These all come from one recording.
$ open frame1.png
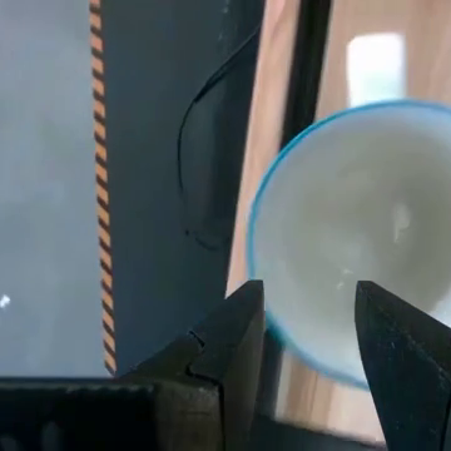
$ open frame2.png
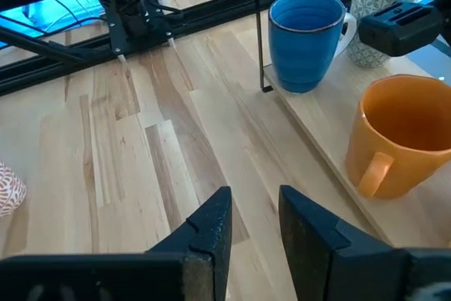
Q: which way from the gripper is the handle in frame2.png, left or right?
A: right
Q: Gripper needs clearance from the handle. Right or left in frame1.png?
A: left
